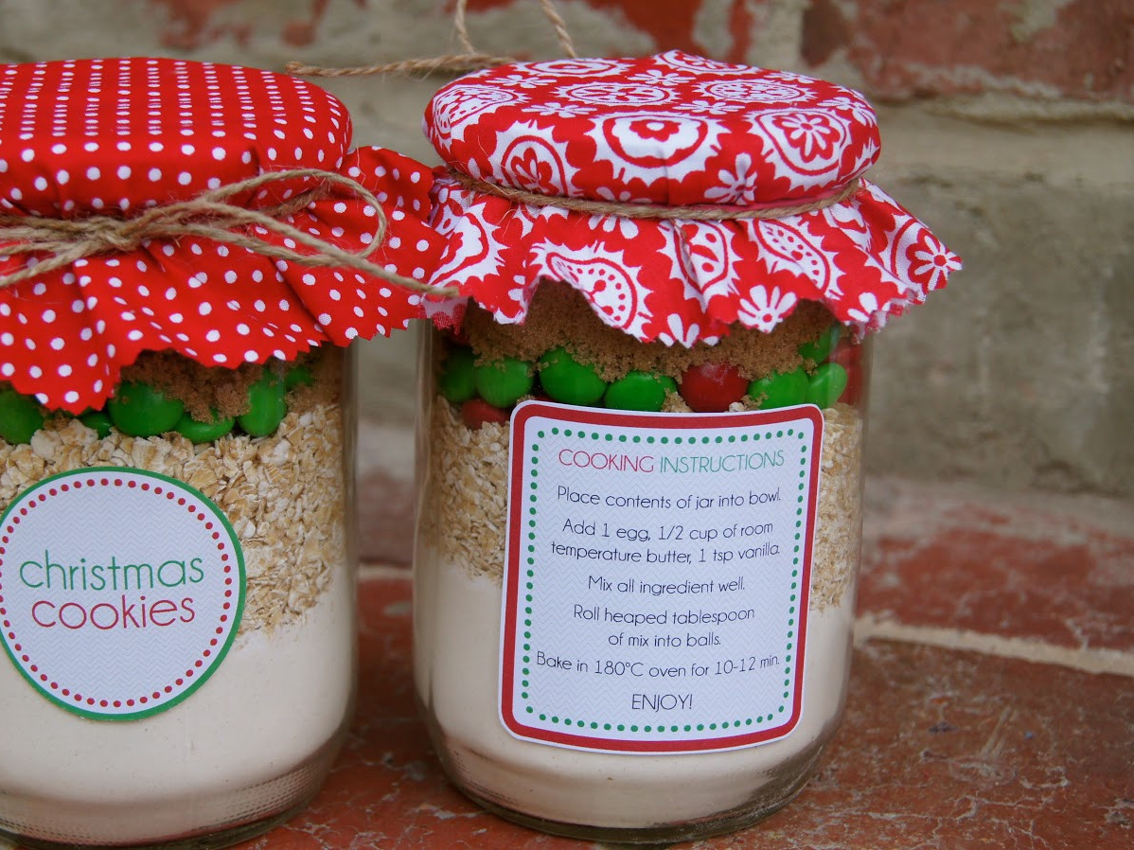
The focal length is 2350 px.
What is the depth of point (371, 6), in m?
0.705
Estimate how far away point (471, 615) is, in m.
0.527
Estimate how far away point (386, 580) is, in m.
0.668
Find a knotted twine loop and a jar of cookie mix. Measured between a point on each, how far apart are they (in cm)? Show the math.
Knotted twine loop: at (122, 240), depth ≈ 46.9 cm
Jar of cookie mix: at (646, 433), depth ≈ 49.6 cm
Offset in the image plane ≈ 11.3 cm
Depth offset = 49.6 - 46.9 = 2.7 cm
Total distance = sqrt(offset in the image plane^2 + depth offset^2) = sqrt(11.3^2 + 2.7^2) = 11.6 cm
